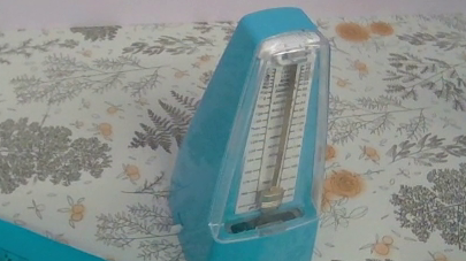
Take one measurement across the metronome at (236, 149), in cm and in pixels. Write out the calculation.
Actual span ≈ 9.9 cm
Edges: (182, 144), (323, 158)
Apparent span = √((323 - 182)² + (158 - 144)²) = 142 px
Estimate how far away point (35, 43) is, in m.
0.565
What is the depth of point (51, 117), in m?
0.488
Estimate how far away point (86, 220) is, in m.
0.411
